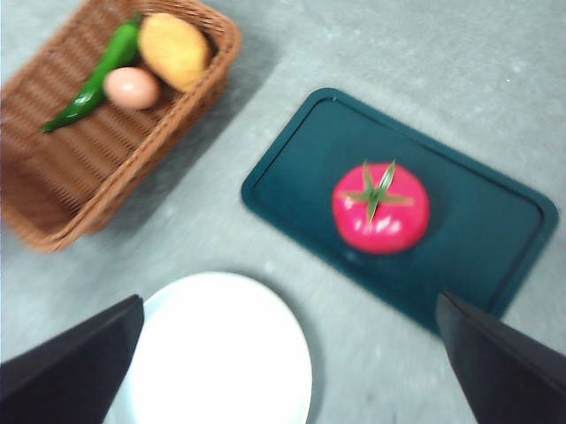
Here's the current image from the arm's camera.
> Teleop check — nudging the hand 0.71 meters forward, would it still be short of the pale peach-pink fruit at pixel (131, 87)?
no
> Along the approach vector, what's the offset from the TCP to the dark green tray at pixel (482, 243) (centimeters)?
22.0 centimeters
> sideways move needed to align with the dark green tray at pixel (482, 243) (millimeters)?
172 millimeters right
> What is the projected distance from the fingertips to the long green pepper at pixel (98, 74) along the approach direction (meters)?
0.349 meters
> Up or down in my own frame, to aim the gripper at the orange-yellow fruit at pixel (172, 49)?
up
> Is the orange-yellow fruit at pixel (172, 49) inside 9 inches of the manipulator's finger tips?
no
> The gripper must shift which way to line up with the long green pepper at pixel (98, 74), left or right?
left
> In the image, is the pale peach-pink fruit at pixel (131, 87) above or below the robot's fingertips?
above
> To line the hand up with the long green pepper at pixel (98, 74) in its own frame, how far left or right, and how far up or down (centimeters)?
20.5 centimeters left / 5.3 centimeters up
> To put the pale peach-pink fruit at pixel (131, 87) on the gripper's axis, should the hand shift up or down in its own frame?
up
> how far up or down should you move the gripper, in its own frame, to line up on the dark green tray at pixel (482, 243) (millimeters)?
85 millimeters down
